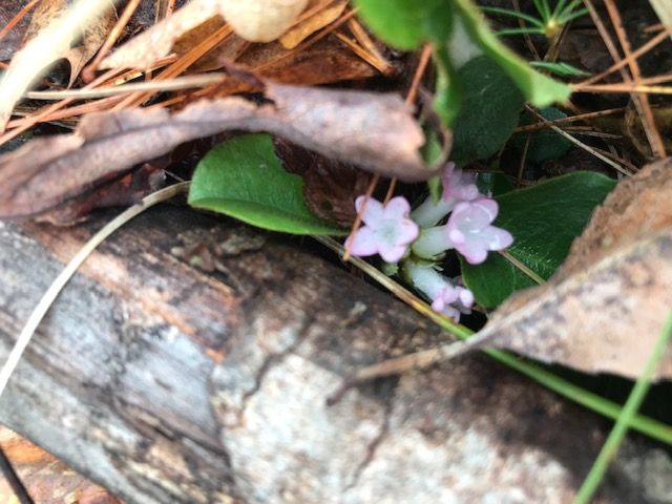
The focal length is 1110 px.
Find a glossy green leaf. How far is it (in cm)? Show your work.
Position in the image: (254, 187)
Endpoints: (202, 160), (344, 233)
Apparent size = sqrt((344 - 202)^2 + (233 - 160)^2) = 160 px
Physical size ≈ 2.9 cm
Depth = focal length * physical size / apparent size = 1110 * 2.9 / 160 = 20.1 cm
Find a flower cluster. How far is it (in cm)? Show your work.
Position in the image: (433, 236)
Endpoints: (347, 240), (510, 234)
Apparent size = sqrt((510 - 347)^2 + (240 - 234)^2) = 163 px
Physical size ≈ 3.1 cm
Depth = focal length * physical size / apparent size = 1110 * 3.1 / 163 = 21.1 cm
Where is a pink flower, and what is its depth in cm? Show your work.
Position in the image: (383, 229)
Endpoints: (352, 253), (410, 209)
Apparent size = sqrt((410 - 352)^2 + (253 - 209)^2) = 73 px
Physical size ≈ 1.3 cm
Depth = focal length * physical size / apparent size = 1110 * 1.3 / 73 = 19.8 cm
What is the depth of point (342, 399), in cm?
17.7
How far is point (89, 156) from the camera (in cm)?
19.0
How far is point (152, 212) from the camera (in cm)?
20.4
